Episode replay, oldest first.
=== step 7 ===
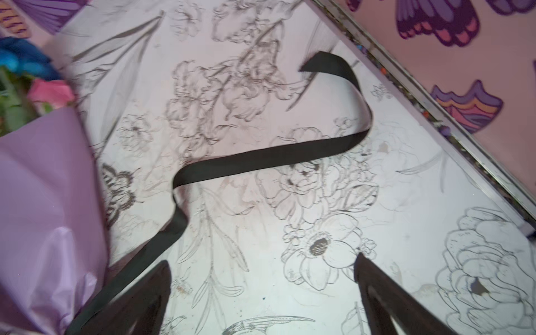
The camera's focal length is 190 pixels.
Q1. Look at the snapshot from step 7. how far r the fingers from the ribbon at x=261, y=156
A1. 157 mm

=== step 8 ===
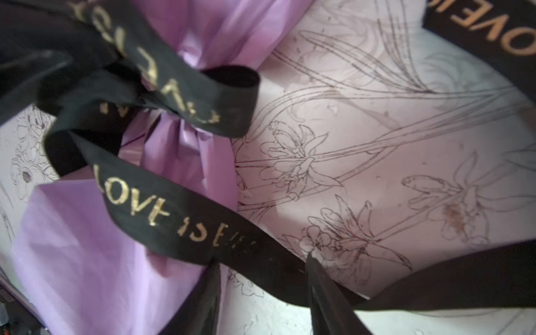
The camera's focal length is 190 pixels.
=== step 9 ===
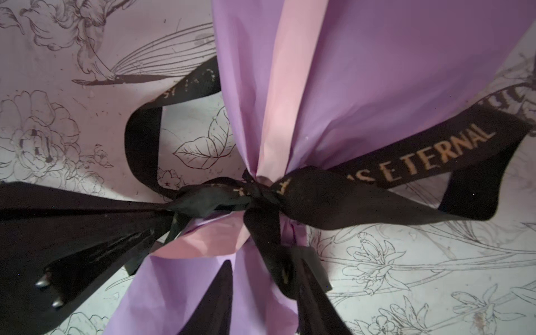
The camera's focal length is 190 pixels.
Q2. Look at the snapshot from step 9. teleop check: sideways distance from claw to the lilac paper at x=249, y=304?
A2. 6 mm left

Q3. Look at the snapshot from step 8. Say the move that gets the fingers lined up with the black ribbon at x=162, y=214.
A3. 39 mm left, then 37 mm up

